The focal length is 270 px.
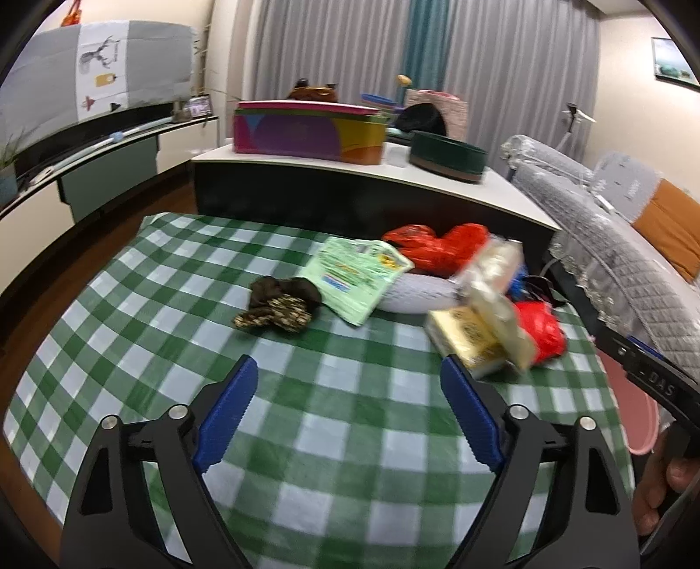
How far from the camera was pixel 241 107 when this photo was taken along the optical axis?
0.32m

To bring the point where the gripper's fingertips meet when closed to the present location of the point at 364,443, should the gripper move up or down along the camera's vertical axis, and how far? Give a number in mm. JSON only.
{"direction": "down", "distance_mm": 77}

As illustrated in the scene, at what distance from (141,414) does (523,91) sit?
2.59 metres

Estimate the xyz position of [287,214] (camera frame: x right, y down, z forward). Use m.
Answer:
(-0.092, -0.105, 0.381)

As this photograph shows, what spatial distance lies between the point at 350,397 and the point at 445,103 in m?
0.87

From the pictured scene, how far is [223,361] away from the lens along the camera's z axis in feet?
0.66

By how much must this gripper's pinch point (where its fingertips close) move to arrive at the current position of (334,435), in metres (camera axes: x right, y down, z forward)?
(-0.011, 0.071, 0.039)

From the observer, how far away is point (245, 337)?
22.6cm

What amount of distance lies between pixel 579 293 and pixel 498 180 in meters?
0.64

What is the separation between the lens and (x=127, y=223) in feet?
3.21

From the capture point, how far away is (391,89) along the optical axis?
5.364 ft

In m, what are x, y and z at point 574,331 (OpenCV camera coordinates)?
(0.321, 0.066, 0.282)

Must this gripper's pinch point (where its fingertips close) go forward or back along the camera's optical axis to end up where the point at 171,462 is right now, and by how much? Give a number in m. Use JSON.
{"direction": "back", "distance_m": 0.085}

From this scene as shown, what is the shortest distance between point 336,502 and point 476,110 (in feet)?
7.71

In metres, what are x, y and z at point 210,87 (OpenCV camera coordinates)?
(-0.966, -1.370, 1.297)

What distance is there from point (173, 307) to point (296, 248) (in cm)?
17.3

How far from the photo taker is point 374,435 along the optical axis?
0.17 meters

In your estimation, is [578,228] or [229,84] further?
[229,84]

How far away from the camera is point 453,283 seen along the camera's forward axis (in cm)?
26.2

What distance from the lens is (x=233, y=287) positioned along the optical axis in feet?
0.90

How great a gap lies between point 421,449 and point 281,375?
12.3 cm

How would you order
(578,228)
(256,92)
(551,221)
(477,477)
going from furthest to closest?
(256,92), (578,228), (551,221), (477,477)

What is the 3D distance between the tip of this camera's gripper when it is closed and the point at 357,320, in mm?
123

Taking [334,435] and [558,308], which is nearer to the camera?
[334,435]

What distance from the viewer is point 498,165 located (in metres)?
1.85

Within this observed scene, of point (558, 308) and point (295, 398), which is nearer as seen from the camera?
point (295, 398)

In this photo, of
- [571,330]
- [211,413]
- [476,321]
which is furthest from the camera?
[571,330]
